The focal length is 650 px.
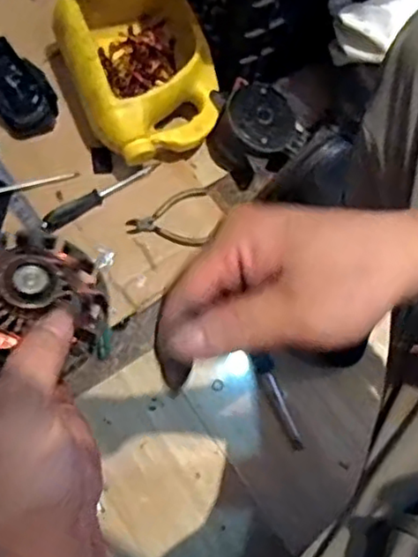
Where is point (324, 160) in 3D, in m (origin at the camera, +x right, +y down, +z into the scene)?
(0.149, -0.150, 0.830)

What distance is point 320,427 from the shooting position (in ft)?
2.708

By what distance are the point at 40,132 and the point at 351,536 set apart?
65.7 cm

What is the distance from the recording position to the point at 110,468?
780mm

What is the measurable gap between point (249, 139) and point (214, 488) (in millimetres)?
440

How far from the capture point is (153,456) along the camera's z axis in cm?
79.3

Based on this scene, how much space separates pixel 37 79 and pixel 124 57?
127 mm

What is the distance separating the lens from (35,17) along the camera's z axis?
96.2cm

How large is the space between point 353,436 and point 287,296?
60.8 centimetres

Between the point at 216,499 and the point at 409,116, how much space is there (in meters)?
0.514

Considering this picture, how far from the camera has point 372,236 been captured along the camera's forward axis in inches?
11.10

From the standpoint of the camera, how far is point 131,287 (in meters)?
0.840

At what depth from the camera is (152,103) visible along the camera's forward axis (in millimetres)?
803

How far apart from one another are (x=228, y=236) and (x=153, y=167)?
63.6 centimetres

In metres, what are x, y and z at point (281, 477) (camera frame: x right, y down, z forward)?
(0.089, 0.241, 0.790)

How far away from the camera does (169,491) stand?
0.780 m

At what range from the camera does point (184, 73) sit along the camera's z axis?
840mm

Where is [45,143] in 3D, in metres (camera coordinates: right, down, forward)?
(-0.219, -0.182, 0.890)
